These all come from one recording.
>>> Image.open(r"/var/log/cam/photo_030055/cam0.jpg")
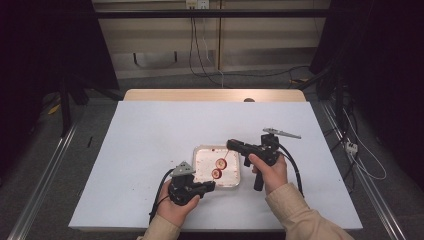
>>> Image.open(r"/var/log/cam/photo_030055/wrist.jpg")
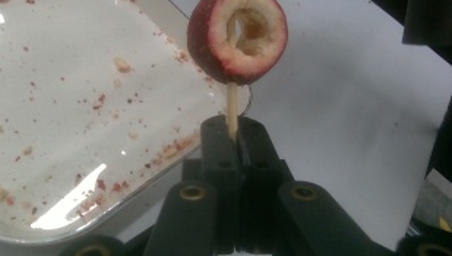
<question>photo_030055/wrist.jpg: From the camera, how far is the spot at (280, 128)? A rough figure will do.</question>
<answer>21 cm</answer>
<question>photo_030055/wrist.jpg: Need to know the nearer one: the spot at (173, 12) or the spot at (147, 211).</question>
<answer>the spot at (147, 211)</answer>
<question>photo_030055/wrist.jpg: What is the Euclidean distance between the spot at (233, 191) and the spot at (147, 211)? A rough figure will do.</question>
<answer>7 cm</answer>
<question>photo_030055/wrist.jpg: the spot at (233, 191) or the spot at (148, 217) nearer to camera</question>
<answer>the spot at (233, 191)</answer>
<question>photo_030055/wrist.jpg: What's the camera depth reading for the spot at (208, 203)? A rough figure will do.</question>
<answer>7 cm</answer>
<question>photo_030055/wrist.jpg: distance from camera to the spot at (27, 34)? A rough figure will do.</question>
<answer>16 cm</answer>
